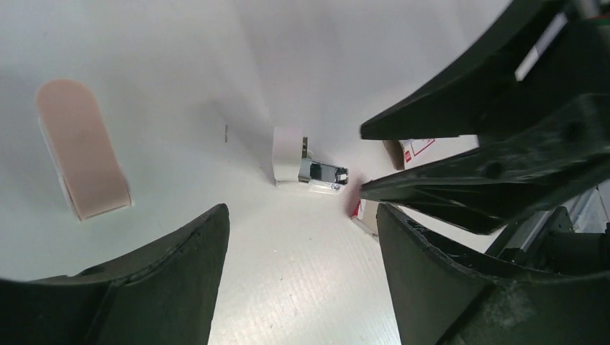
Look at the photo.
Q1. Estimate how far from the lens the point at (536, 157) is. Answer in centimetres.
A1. 12.1 centimetres.

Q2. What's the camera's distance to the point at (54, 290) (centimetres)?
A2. The depth is 4.5 centimetres.

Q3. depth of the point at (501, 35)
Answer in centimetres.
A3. Maybe 14.9 centimetres.

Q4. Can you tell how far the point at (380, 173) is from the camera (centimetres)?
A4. Maybe 29.4 centimetres.

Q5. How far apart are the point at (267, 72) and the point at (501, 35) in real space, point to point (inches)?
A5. Straight line: 6.2 inches.

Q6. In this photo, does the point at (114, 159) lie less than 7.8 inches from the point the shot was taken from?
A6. Yes.

